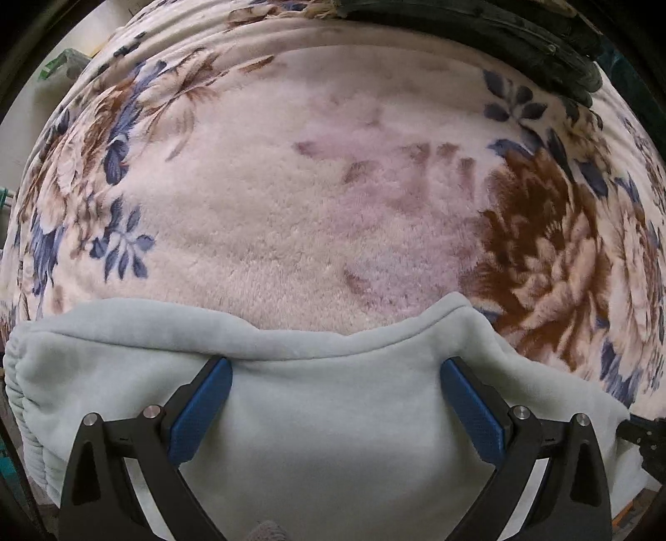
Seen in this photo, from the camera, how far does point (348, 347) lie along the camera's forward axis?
9.6 cm

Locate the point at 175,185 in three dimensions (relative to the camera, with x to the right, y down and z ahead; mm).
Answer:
(-90, -54, 114)

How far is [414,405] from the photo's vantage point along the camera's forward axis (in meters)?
0.095

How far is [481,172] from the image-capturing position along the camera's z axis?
9.3 cm

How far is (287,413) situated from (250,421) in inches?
0.69

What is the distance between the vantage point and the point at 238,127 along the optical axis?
0.126m

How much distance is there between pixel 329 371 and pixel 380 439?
0.037m

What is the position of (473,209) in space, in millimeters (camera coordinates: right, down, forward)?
(58, -31, 92)

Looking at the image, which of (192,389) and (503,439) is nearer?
(503,439)

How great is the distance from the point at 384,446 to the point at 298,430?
37mm

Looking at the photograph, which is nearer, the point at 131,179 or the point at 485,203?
the point at 485,203

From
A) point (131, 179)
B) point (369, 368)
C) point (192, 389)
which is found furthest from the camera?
point (131, 179)

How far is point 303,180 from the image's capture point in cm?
10.7

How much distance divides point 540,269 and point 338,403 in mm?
109

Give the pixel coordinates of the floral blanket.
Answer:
(291, 217)

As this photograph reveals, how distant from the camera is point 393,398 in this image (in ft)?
0.314

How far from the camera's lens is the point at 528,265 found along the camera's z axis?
9.0cm

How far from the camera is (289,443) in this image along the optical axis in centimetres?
8.9

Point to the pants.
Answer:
(21,400)
